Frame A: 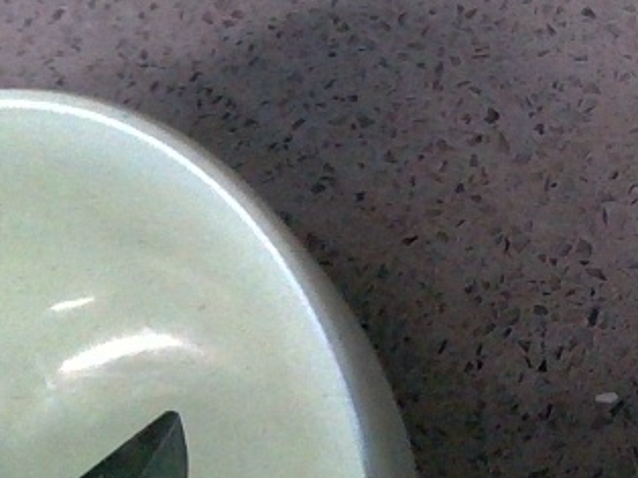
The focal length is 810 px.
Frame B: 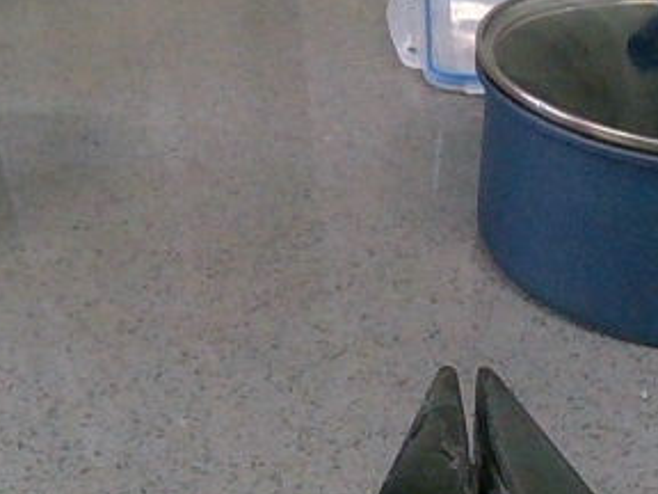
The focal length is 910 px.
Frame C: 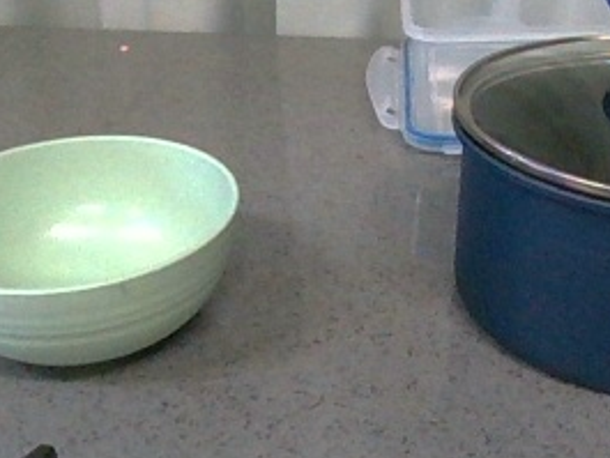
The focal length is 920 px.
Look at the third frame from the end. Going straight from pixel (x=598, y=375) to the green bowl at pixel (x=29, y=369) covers 10 centimetres.
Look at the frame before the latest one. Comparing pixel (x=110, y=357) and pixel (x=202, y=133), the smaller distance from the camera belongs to pixel (x=110, y=357).
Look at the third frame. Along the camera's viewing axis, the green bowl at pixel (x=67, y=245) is 43 centimetres out.
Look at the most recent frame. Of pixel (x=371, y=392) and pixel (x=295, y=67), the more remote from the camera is pixel (x=295, y=67).
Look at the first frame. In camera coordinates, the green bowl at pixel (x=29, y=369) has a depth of 16 centimetres.
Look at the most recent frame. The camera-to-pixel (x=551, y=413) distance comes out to 33 centimetres.
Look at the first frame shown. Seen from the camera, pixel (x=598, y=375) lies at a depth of 12 centimetres.
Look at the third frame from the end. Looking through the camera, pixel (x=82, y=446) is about 16 centimetres away.
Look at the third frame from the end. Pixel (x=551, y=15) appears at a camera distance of 14 centimetres.
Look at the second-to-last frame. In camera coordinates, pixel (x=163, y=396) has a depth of 32 centimetres.
